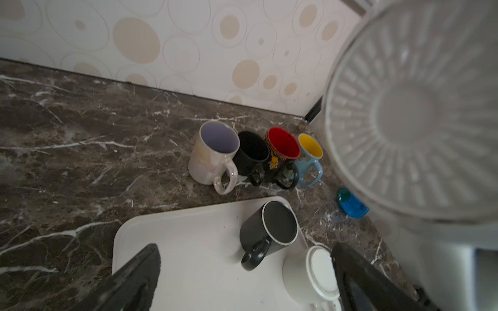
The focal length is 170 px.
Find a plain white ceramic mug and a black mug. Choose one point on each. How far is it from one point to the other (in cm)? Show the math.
Plain white ceramic mug: pixel (216, 144), depth ~ 40.4 cm
Black mug: pixel (270, 229), depth ~ 30.3 cm
Difference in the image plane ~ 18.2 cm
Depth difference = 40.4 - 30.3 = 10.1 cm
Total distance = sqrt(difference in the image plane**2 + depth difference**2) = sqrt(18.2**2 + 10.1**2) = 20.8 cm
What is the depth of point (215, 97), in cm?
65.9
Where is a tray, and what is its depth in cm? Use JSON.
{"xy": [205, 280], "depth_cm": 30.0}
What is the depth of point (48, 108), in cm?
35.4
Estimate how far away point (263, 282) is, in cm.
33.9
